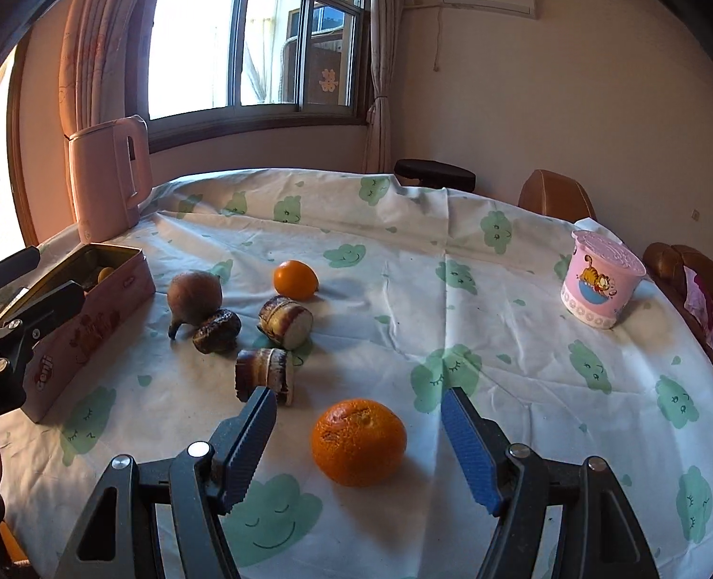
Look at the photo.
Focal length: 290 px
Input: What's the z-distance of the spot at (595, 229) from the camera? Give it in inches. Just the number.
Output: 13.4
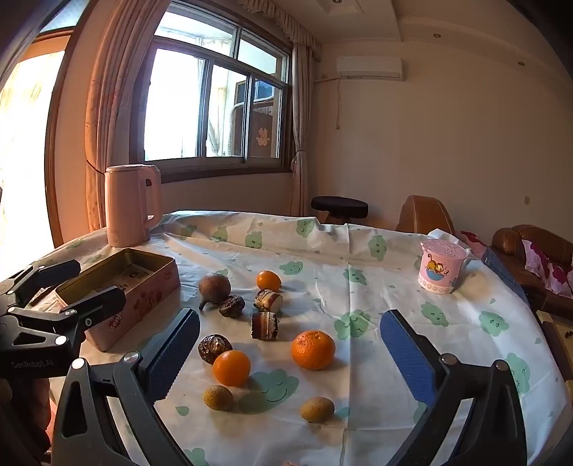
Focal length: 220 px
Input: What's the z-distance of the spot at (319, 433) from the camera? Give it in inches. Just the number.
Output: 5.4
